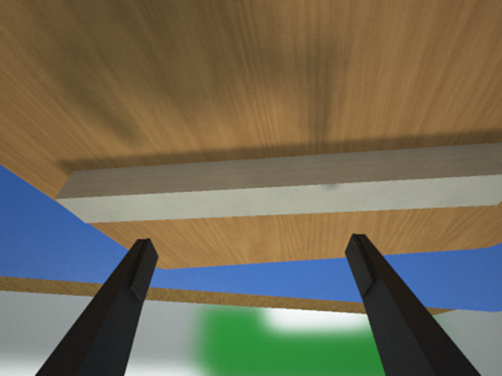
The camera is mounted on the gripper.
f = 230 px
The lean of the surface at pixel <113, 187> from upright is 0°.
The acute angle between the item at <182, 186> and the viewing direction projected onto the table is 83°.
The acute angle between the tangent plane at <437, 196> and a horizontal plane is 0°.
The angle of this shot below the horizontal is 39°.
